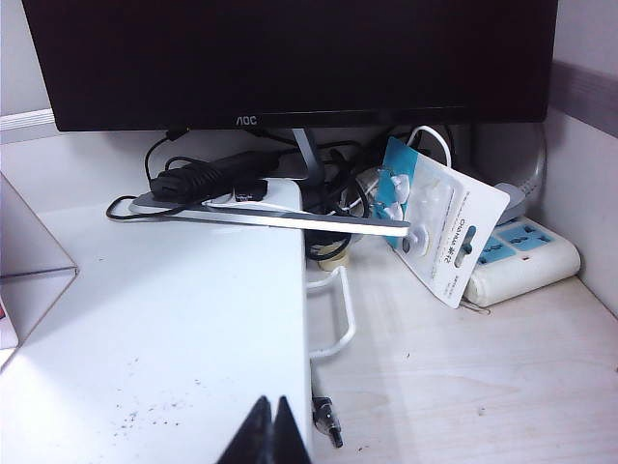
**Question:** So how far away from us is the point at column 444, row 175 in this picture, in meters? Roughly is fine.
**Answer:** 0.38 meters.

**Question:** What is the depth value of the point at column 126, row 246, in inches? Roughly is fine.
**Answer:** 17 inches.

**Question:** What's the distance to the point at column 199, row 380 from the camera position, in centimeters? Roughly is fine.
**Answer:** 26 centimeters.

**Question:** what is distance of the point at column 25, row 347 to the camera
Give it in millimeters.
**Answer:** 310 millimeters.

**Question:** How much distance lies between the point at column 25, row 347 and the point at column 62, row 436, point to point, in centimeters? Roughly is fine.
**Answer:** 10 centimeters.

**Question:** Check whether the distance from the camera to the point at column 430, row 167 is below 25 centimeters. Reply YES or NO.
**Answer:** NO.

